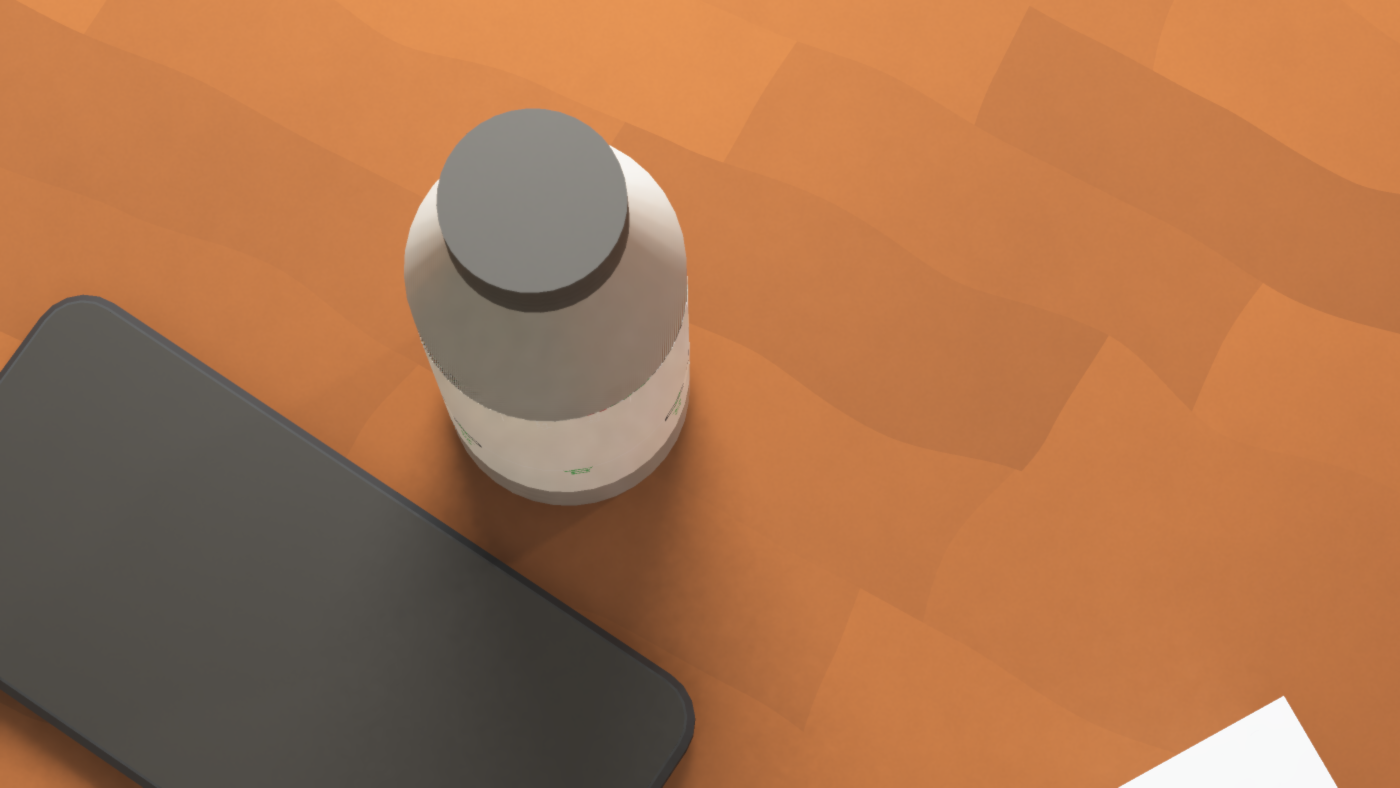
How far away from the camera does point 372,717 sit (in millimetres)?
606

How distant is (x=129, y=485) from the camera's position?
2.021 feet

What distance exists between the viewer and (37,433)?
2.028 feet

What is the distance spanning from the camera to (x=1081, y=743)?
613 millimetres

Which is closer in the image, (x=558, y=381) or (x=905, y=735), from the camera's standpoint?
(x=558, y=381)

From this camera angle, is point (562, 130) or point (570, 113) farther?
point (570, 113)

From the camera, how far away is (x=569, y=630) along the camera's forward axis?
2.000 feet

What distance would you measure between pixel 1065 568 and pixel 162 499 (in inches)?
6.94

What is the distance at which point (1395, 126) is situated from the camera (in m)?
0.639

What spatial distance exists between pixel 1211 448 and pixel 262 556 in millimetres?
187

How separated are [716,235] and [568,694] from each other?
0.098 metres

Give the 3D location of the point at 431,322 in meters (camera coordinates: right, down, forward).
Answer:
(-0.045, -0.012, 0.529)

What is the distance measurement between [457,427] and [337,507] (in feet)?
0.105

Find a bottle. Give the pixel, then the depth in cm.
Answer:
[553,307], 50.4 cm

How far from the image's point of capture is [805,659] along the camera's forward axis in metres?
0.617

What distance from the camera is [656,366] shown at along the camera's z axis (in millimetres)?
544

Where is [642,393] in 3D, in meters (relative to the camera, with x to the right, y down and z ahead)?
(-0.010, 0.000, 0.552)
